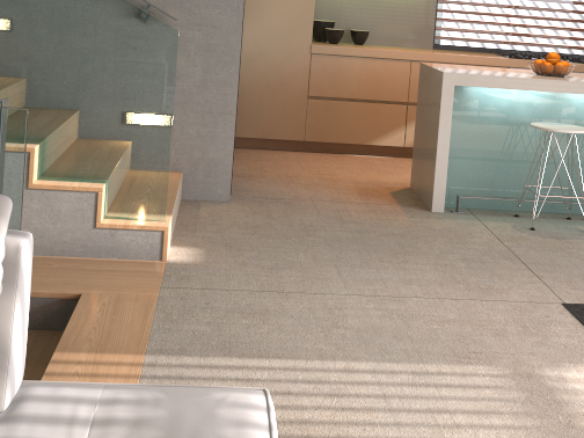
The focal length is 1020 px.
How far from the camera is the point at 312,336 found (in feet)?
13.7

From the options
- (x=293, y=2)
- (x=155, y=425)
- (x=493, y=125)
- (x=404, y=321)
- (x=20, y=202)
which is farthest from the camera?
(x=293, y=2)

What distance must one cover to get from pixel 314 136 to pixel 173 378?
499 cm

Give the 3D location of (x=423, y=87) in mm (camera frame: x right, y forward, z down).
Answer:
(908, 7005, -900)

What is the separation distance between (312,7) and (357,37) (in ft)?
2.10

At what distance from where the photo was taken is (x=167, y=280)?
188 inches

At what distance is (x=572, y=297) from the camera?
4.93 m

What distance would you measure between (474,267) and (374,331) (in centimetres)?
125

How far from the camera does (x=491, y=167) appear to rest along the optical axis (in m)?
6.71

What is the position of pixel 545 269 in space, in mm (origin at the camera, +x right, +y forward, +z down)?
(1324, 5396, 263)

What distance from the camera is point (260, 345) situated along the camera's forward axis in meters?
4.04

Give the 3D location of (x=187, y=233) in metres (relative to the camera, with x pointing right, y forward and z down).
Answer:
(-0.56, 5.65, 0.07)

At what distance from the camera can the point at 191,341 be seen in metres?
4.05

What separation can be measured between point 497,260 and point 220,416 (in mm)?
3335

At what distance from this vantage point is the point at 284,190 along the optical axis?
22.8 ft

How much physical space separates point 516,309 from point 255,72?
4200 millimetres

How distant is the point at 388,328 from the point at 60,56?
203 cm

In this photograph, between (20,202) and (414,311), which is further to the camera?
(414,311)

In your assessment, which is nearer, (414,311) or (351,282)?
(414,311)

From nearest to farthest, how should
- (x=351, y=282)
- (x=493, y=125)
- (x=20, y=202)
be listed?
(x=20, y=202) → (x=351, y=282) → (x=493, y=125)

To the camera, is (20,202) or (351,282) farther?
(351,282)

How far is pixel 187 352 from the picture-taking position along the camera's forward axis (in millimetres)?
3929

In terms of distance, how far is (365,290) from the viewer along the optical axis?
483 centimetres
